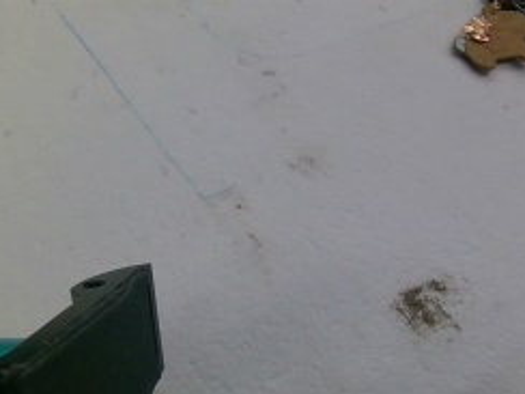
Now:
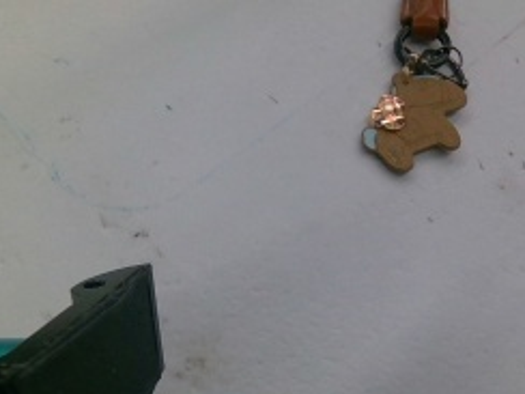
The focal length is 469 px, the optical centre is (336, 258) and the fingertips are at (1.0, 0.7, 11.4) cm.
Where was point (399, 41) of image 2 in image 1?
out of view
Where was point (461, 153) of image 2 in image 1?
out of view
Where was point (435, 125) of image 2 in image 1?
[516, 44]
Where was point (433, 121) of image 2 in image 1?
[514, 41]
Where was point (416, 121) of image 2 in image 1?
[500, 39]
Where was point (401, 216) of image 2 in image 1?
[481, 101]
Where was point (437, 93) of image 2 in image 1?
[519, 24]
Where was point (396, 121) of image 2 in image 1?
[484, 35]
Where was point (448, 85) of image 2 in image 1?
out of view
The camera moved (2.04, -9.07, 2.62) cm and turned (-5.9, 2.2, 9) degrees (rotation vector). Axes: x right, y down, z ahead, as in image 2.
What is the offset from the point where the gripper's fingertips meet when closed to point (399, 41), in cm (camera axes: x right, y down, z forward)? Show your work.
In image 1: out of view, so can't triangulate
Depth by eye ≈ 22.6 cm
Right of the camera = (x - centre x) · depth / focal length = (399 - 336) · 22.6 / 469 = 3.0 cm
Down from the camera = (y - centre y) · depth / focal length = (41 - 258) · 22.6 / 469 = -10.5 cm
From the fingertips = (right, down, depth) - fingertips = (3.0, -10.5, 22.6) - (1.0, 0.7, 11.4) = (2.0, -11.2, 11.2) cm
Would closing now pinch that exact spot? no
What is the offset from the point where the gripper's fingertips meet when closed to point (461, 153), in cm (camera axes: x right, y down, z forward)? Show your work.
In image 1: out of view, so can't triangulate
Depth by eye ≈ 20.8 cm
Right of the camera = (x - centre x) · depth / focal length = (461 - 336) · 20.8 / 469 = 5.5 cm
Down from the camera = (y - centre y) · depth / focal length = (153 - 258) · 20.8 / 469 = -4.7 cm
From the fingertips = (right, down, depth) - fingertips = (5.5, -4.7, 20.8) - (1.0, 0.7, 11.4) = (4.5, -5.4, 9.4) cm
Would closing now pinch that exact spot? no
